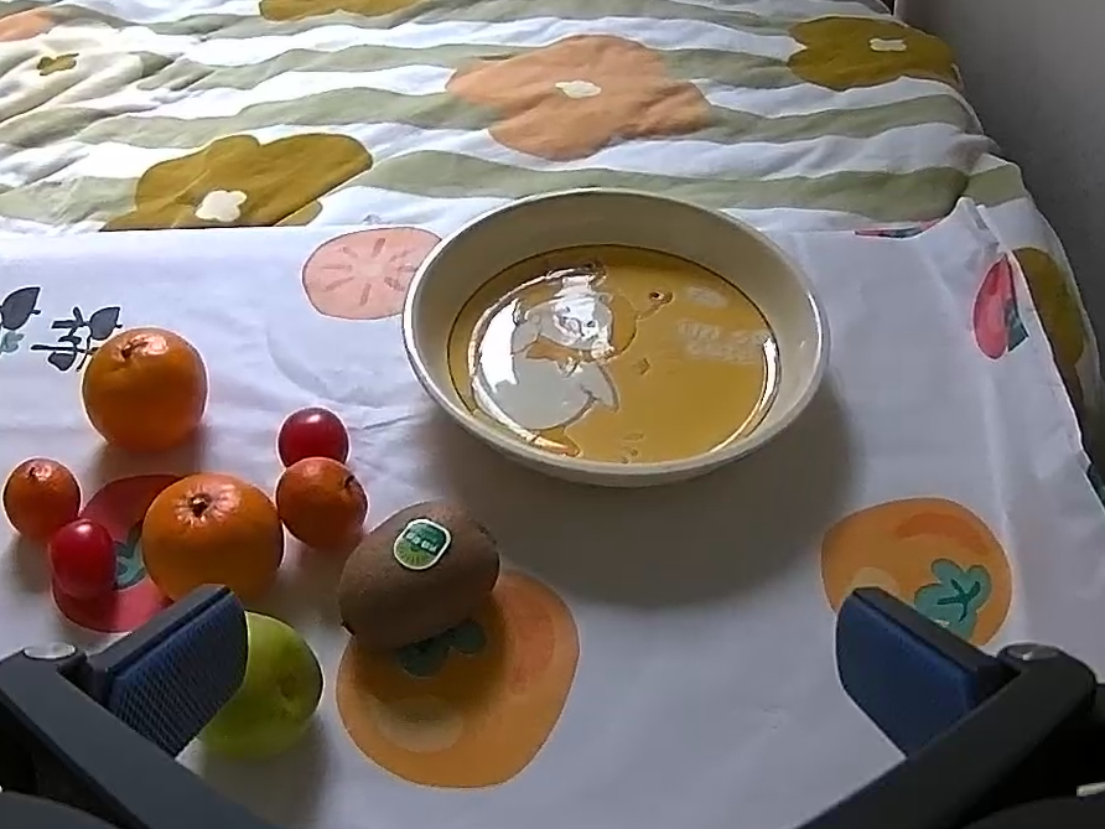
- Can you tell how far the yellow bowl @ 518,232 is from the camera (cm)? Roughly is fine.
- Approximately 50 cm.
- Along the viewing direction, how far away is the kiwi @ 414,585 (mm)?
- It's roughly 332 mm from the lens.
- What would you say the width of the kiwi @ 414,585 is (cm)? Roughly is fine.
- Best guess: 6 cm.
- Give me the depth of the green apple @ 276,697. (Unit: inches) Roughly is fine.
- 12 in or so.
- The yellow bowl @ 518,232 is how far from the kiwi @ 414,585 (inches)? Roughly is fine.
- roughly 9 in
